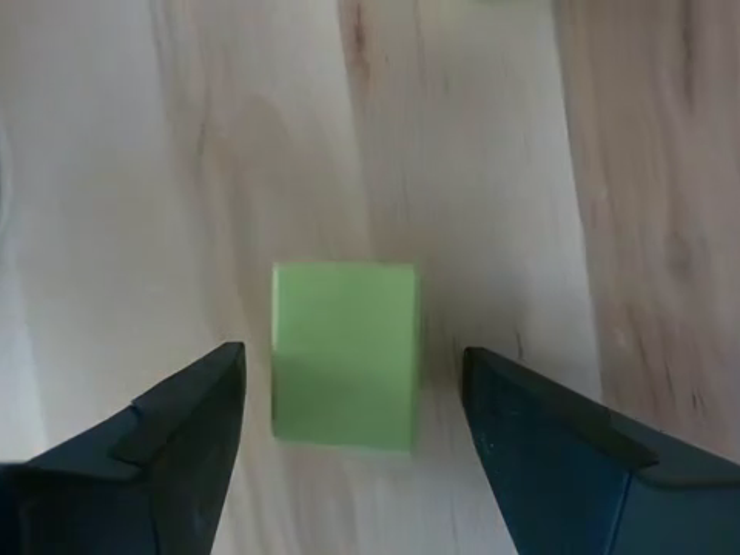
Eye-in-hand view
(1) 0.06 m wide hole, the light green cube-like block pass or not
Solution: Yes.
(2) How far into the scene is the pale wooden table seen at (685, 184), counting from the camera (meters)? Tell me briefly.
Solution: The depth is 0.100 m.
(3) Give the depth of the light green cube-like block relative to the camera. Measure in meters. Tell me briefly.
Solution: Around 0.095 m.
